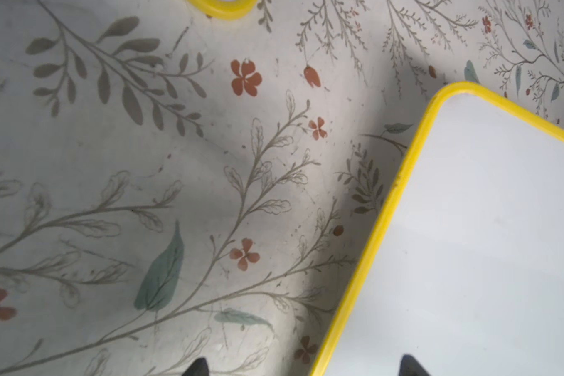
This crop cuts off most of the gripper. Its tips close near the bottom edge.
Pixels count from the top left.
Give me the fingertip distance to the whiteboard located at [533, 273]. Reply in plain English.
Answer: Straight-line range from the fingertips to the whiteboard located at [533, 273]: 14.8 cm.
